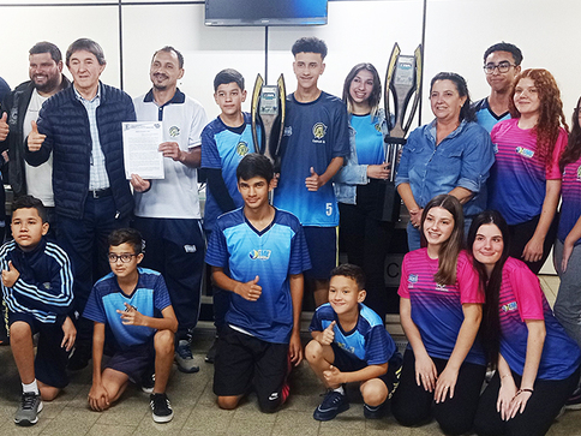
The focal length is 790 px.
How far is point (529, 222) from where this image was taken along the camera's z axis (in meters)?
4.09

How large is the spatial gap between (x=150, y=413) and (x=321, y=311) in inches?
38.8

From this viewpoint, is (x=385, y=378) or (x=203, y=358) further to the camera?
(x=203, y=358)

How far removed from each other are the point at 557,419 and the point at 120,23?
5249 mm

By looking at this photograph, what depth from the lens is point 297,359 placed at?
4.22 m

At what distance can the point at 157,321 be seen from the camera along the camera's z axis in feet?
12.8

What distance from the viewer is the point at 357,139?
15.6ft

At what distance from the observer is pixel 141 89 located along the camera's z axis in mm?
7471

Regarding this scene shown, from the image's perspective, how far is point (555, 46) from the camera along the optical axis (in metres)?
7.20

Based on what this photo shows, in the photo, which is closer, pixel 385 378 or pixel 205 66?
pixel 385 378

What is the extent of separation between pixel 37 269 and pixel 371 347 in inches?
67.0

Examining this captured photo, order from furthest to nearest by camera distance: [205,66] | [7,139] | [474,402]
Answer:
[205,66] > [7,139] > [474,402]

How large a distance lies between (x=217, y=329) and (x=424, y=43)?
4.06 metres

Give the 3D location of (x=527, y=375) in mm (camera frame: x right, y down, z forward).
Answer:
(1035, 695, 3639)

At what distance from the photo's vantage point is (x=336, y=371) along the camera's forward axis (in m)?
3.90

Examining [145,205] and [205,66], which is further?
[205,66]

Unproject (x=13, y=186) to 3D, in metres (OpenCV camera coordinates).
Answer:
(-1.64, -0.19, 4.55)

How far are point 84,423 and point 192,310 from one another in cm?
113

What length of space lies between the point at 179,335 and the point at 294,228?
1184 millimetres

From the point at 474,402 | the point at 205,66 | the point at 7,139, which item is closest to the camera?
the point at 474,402

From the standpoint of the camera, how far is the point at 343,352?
156 inches

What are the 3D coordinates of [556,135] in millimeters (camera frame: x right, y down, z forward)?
(1246, -391, 3942)

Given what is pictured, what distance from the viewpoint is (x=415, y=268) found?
383cm
